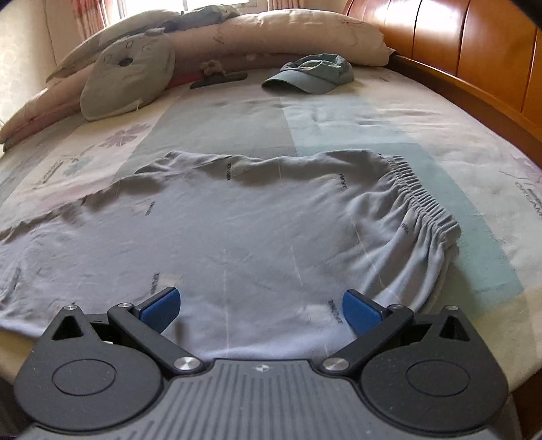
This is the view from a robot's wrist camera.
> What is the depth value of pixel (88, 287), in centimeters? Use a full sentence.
The camera is separated from pixel (88, 287) by 16.8 cm.
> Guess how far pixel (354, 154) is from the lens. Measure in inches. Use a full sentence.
Relative to the camera, pixel (354, 154) sits at a depth of 8.9 in.
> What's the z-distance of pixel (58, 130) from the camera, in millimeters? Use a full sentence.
The estimated depth of pixel (58, 130) from the camera is 624 mm.
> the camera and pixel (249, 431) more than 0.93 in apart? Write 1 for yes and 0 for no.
1
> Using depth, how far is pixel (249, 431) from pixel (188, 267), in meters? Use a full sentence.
The segment joining pixel (249, 431) and pixel (188, 267) has a length of 0.151 m.
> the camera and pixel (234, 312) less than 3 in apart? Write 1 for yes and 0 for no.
0
